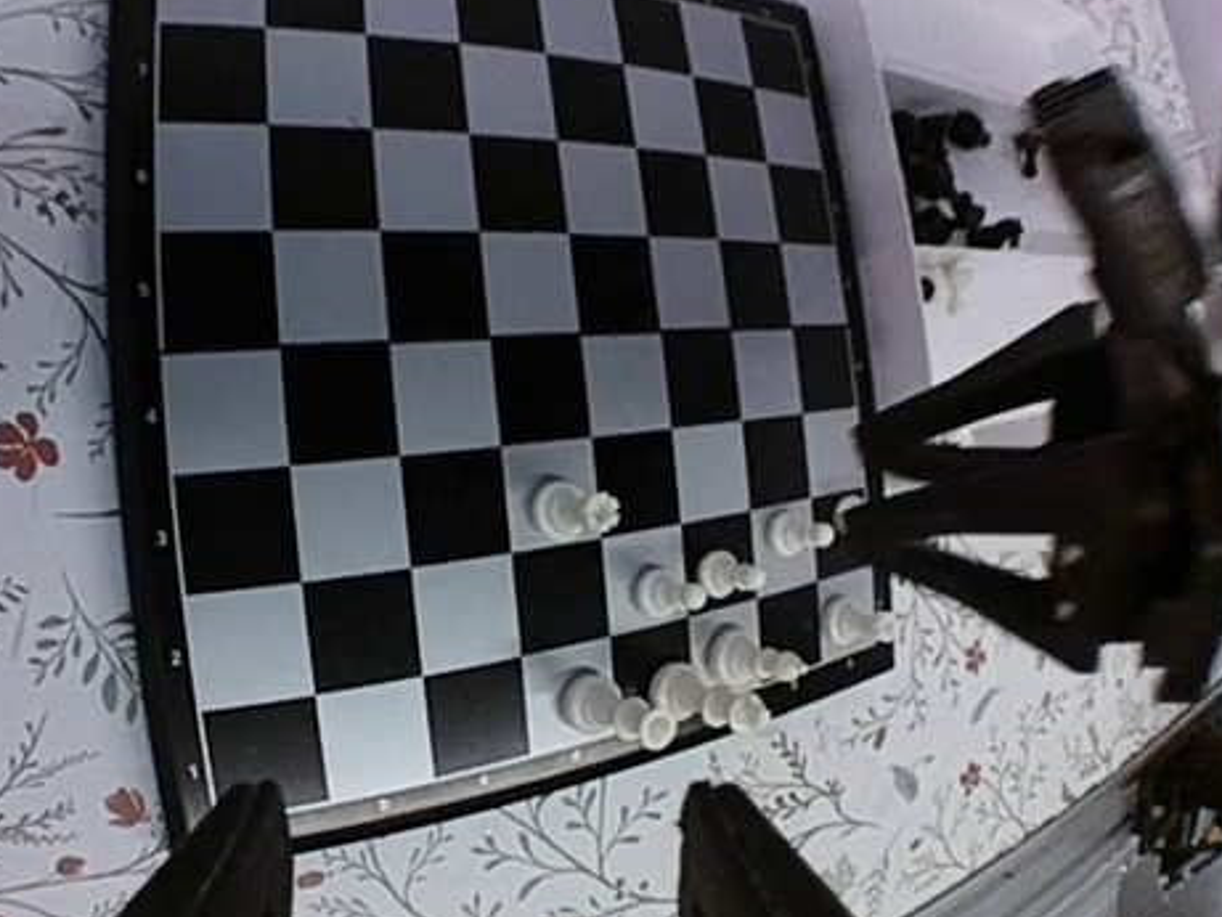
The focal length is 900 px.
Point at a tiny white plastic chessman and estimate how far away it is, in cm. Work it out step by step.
Position in the image: (664, 594)
Opposite edges: (634, 582), (692, 609)
Span in pixels = √((692 - 634)² + (609 - 582)²) = 64 px
Physical span ≈ 2.0 cm
Distance from the camera = focal length × physical span / span in pixels = 900 × 2.0 / 64 = 28.1 cm
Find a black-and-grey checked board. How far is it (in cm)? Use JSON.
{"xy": [481, 221], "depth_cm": 27.1}
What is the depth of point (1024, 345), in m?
0.217
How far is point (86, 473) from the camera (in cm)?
22.8
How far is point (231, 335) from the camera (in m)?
0.234
